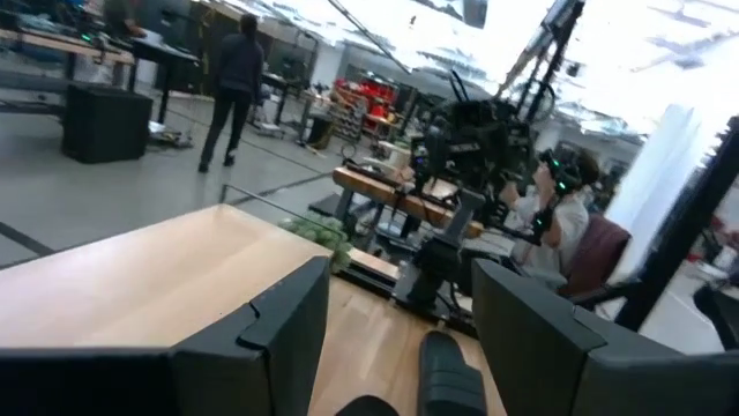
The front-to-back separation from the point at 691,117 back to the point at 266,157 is 1.56 m.
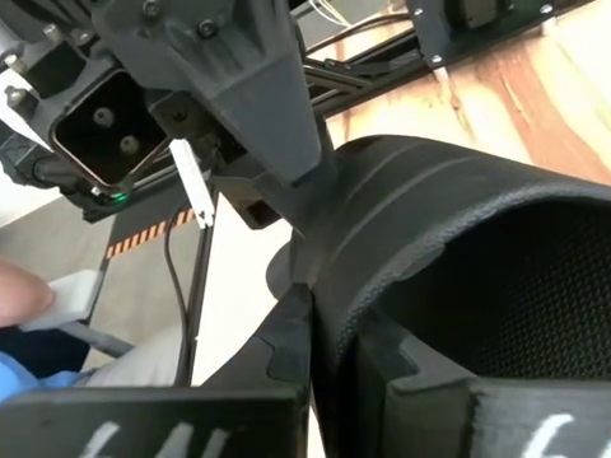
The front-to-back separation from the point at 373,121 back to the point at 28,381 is 0.23 m.
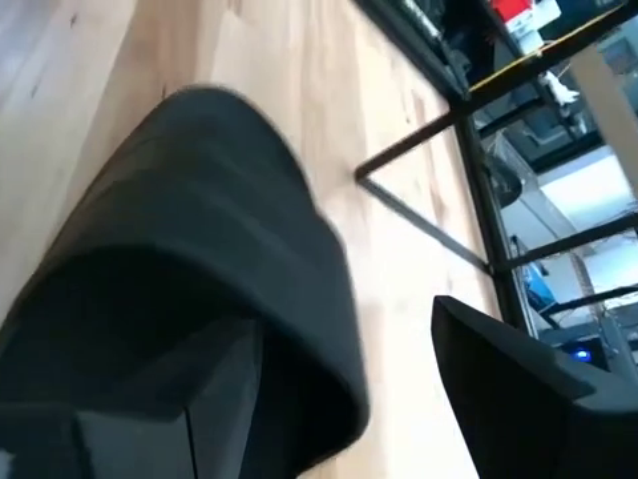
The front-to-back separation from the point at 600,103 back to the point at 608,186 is 4.34 m.
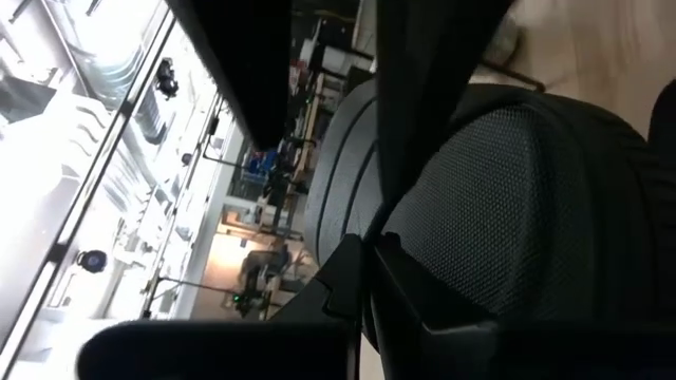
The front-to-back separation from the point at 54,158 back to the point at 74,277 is 0.95 m.
